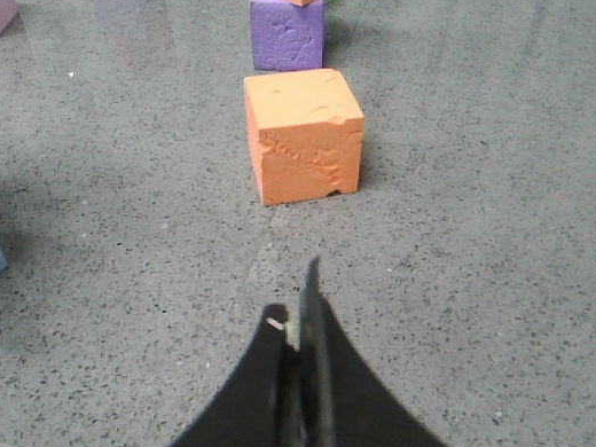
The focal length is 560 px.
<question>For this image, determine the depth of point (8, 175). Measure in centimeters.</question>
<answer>37.9 centimeters</answer>
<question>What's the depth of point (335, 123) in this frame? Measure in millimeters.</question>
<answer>323 millimeters</answer>
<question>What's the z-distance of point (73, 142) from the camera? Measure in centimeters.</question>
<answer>40.5 centimeters</answer>
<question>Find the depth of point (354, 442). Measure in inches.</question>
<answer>2.7 inches</answer>
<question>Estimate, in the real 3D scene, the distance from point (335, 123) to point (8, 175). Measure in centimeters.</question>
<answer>22.6 centimeters</answer>
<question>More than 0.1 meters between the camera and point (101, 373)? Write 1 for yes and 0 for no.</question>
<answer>1</answer>
